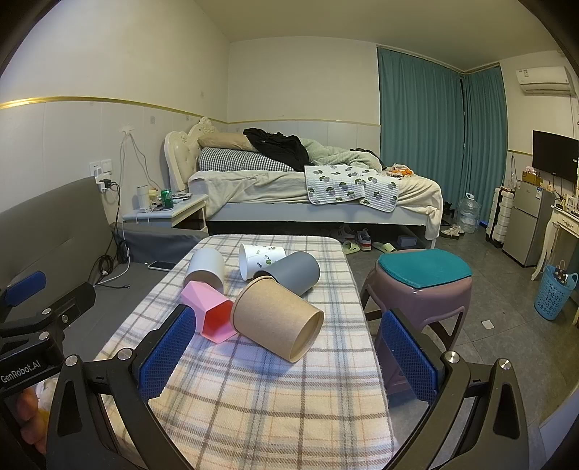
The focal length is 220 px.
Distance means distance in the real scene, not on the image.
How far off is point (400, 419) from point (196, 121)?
260.3 centimetres

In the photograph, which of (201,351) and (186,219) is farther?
(186,219)

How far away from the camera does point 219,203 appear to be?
155.1 cm

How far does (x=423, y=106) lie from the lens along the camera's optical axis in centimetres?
239.5

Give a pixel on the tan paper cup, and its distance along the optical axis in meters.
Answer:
[277,320], 0.234 meters

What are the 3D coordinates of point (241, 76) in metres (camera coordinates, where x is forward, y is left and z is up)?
(2.395, 0.659, 2.296)

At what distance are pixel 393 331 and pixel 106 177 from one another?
1.335m

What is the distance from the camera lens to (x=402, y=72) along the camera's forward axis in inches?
87.61

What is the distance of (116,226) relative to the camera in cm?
84.5

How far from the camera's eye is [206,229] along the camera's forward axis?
1.535 metres

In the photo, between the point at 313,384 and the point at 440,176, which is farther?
the point at 440,176

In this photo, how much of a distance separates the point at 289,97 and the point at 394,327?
3131mm

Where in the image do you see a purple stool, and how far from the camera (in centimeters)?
(420,293), 45.5 centimeters

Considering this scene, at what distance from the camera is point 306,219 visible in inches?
61.48

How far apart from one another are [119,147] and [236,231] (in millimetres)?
1102

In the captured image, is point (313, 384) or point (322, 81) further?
point (322, 81)

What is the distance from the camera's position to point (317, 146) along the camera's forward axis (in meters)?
1.965

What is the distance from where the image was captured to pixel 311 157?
6.215 ft

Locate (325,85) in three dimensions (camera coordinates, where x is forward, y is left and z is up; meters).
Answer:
(2.424, -0.494, 2.122)
